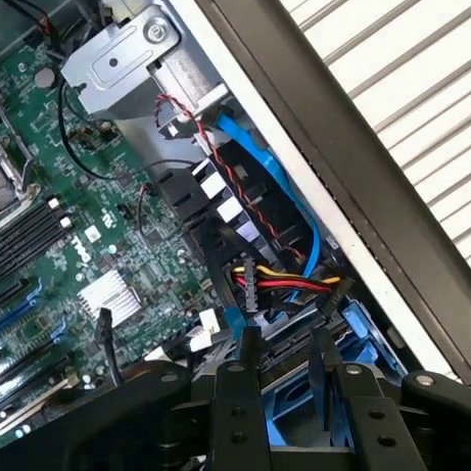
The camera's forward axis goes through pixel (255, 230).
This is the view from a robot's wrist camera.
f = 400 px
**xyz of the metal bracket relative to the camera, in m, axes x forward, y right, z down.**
0.284, -0.098, -0.123

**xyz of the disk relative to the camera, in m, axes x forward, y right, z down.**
0.241, 0.020, 0.109

